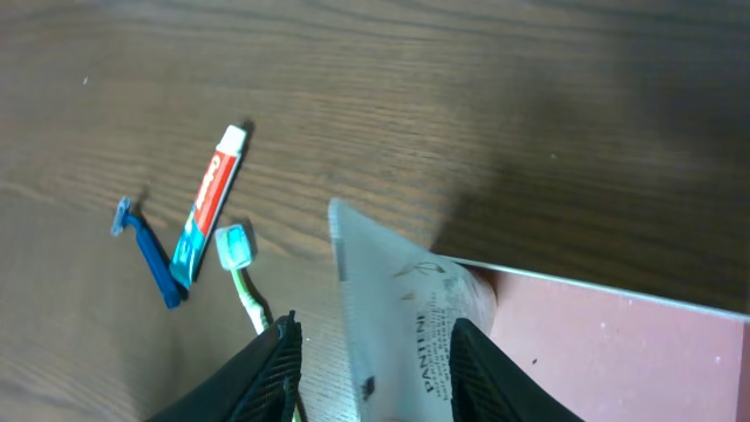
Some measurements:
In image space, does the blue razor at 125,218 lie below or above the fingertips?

above

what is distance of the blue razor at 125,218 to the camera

0.365 m

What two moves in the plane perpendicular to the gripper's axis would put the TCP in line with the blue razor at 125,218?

left 0.240 m, down 0.089 m

